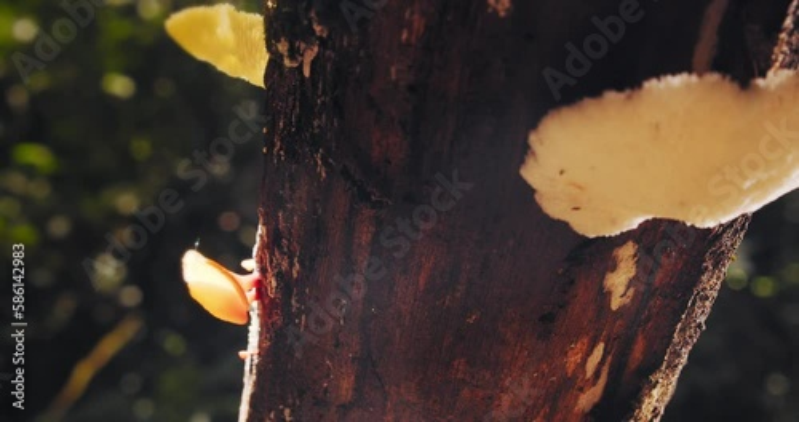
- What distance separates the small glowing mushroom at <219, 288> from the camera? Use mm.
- The depth is 297 millimetres.
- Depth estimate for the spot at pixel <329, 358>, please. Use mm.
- It's 275 millimetres away.
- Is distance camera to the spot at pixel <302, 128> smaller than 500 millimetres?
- yes
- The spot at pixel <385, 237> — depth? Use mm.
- Looks like 252 millimetres.
